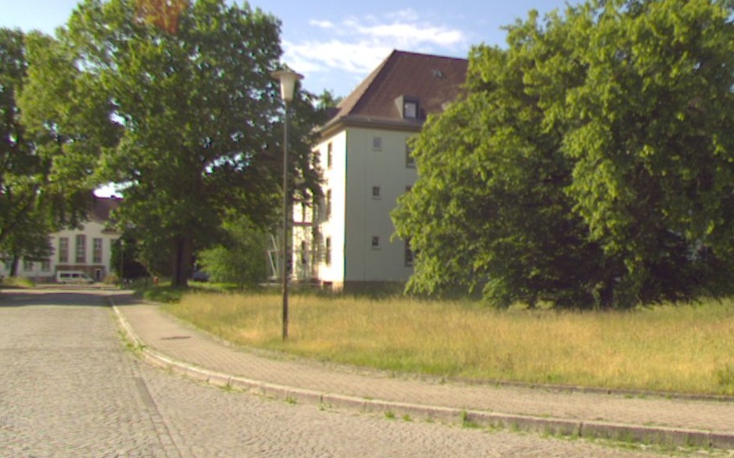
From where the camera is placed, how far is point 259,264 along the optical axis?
236ft

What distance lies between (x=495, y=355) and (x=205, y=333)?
12477 millimetres

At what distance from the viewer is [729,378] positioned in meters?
10.1

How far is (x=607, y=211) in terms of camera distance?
925 inches

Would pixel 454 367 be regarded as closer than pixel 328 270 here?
Yes

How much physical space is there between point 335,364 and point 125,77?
3696 centimetres

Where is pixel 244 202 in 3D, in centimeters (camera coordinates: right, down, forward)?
(-735, -155, 5521)

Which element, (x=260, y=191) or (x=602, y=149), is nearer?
(x=602, y=149)

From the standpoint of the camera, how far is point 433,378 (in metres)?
12.1

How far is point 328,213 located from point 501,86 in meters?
38.3

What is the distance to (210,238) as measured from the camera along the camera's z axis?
178 ft

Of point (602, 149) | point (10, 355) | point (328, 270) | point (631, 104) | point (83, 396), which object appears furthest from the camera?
point (328, 270)

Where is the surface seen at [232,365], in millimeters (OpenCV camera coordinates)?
(-2249, 2308, 15326)

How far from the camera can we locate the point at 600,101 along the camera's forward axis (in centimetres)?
2345

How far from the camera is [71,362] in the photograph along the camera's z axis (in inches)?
687

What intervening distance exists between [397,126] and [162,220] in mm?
20886

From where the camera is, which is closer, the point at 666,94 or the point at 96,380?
the point at 96,380

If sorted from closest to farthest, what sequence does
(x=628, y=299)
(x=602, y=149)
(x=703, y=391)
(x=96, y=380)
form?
(x=703, y=391) → (x=96, y=380) → (x=602, y=149) → (x=628, y=299)

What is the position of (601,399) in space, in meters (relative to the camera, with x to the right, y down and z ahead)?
(2.83, 2.01, 10.08)

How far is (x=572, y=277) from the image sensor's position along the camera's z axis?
3025 cm

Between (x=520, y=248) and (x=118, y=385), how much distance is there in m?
19.0

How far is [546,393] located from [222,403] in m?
4.18

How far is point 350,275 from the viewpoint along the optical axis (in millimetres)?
61099
